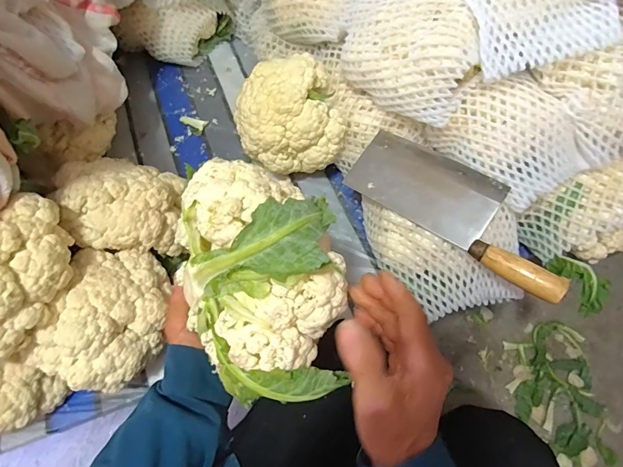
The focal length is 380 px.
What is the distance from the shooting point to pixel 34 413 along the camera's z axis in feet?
1.36

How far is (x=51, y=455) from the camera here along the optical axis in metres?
0.74

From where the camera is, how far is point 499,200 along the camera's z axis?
0.46 metres

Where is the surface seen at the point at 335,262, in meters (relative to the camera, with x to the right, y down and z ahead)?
(0.020, 0.024, 0.319)

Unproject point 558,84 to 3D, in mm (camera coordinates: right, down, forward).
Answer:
(287, -174, 444)

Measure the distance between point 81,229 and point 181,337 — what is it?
6.86 inches

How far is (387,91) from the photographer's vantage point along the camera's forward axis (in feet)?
1.62

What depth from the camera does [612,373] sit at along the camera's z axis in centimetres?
91.4

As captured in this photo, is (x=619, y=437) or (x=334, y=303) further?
(x=619, y=437)

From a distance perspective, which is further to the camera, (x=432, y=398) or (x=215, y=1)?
(x=215, y=1)

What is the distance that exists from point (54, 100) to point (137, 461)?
0.38 meters

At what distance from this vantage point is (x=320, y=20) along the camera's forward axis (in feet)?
1.81

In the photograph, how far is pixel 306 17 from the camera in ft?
1.84

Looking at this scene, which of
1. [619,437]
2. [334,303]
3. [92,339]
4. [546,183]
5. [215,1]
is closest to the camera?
[334,303]

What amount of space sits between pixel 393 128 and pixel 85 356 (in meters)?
0.47

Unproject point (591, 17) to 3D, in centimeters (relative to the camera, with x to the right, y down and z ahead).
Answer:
(30.4, -23.4, 41.3)

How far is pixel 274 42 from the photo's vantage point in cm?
63.4

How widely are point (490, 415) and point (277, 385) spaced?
27.8cm

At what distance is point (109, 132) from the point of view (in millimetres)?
546

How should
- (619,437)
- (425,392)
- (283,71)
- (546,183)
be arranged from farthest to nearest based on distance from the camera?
(619,437) > (283,71) > (546,183) > (425,392)

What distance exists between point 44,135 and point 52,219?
156mm

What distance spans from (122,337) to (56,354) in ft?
0.21

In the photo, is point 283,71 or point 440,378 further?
point 283,71
